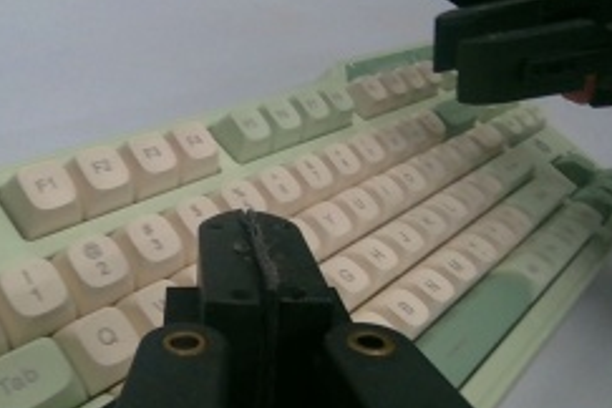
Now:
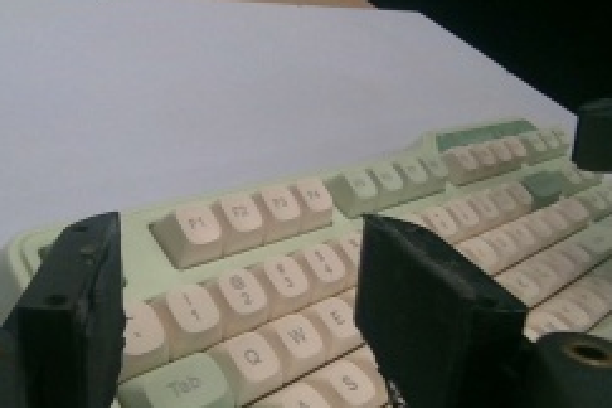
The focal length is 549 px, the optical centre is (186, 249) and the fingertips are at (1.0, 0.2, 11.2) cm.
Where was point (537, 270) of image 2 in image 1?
[446, 205]
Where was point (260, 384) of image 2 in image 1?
[115, 367]
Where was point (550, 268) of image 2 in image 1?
[459, 201]
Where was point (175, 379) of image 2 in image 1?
[5, 374]
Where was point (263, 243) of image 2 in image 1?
[135, 200]
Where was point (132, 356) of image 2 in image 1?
out of view
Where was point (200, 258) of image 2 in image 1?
[54, 224]
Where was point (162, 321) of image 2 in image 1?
out of view
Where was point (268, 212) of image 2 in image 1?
[137, 166]
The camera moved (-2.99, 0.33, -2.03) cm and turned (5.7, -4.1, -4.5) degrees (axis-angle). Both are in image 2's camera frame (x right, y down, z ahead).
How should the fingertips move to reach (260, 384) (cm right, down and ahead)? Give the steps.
In image 1: (115, 367)
Lens distortion: small
Corrected for the turn = (115, 367) rotated by (-5.7, 4.1, 4.5) degrees = (142, 420)
Shift in x = 142 - 260 = -118 px
Pixels from centre = 142 - 186 = -44 px
Depth = (focal length * move right - pixels from centre * move ahead) / shift = (549 * (-2.99) - (-44) * (-2.03)) / (-118) = (-1641.51 - 89.32) / (-118) = -1730.83 / (-118) = 14.7 cm
Right of the camera = (x - centre x) * depth / focal length = (260 - 186) * 14.7 / 549 = 2.0 cm
Down from the camera = (y - centre y) * depth / focal length = (384 - 249) * 14.7 / 549 = 3.6 cm
Offset = (right, down, depth) - fingertips = (2.0, 3.6, 14.7) - (1.0, 0.2, 11.2) = (1.0, 3.4, 3.5) cm
Between the fingers? no
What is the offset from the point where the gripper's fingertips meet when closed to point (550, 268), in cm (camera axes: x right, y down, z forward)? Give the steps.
In image 1: (459, 201)
Lens distortion: small
Corrected for the turn = (459, 201) rotated by (-5.7, 4.1, 4.5) degrees = (510, 279)
Shift in x = 510 - 550 = -40 px
Pixels from centre = 510 - 186 = 324 px
Depth = (focal length * move right - pixels from centre * move ahead) / shift = (549 * (-2.99) - 324 * (-2.03)) / (-40) = (-1641.51 - (-657.72)) / (-40) = -983.79 / (-40) = 24.6 cm
Right of the camera: about 16.5 cm
Down from the camera: about 0.8 cm
Offset = (right, down, depth) - fingertips = (16.5, 0.8, 24.6) - (1.0, 0.2, 11.2) = (15.5, 0.6, 13.4) cm
Between the fingers? no
